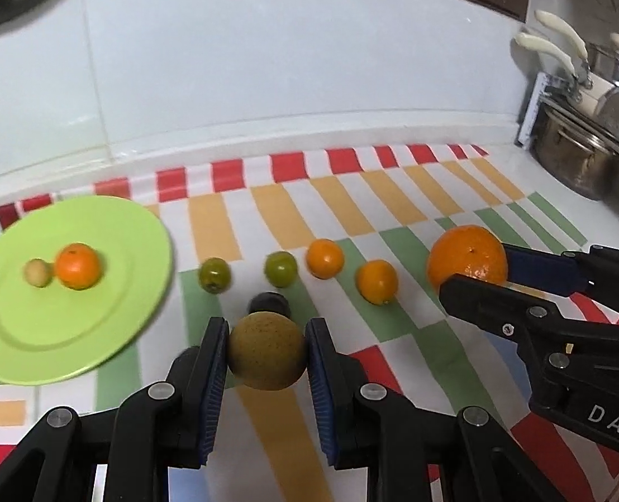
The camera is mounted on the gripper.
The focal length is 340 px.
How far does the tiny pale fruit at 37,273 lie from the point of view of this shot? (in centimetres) 22.4 cm.
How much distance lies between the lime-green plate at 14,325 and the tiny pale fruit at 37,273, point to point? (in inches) 2.0 in.
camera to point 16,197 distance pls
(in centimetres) 27.6 cm.
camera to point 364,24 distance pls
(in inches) 13.4 in.
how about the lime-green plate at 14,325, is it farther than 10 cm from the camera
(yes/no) Yes.
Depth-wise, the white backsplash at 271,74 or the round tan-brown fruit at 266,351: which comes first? The round tan-brown fruit.
